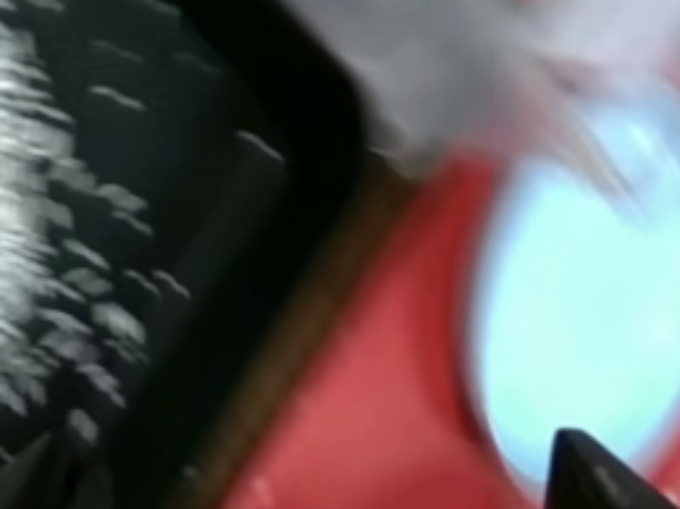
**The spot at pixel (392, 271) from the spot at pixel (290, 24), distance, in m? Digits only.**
0.108

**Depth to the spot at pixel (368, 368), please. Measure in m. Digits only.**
0.307

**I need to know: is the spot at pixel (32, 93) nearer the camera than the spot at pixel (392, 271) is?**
yes

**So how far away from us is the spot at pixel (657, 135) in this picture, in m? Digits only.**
0.375

